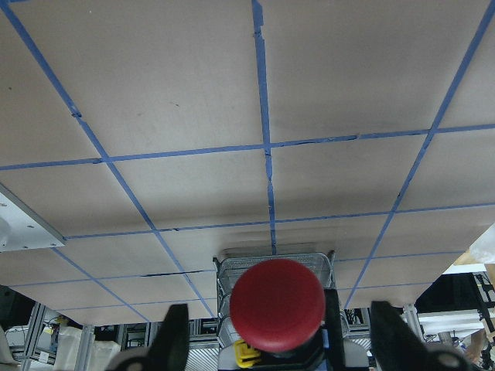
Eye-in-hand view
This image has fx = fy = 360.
Looking through the camera, the red cap at (277, 300) is about 14 cm away.
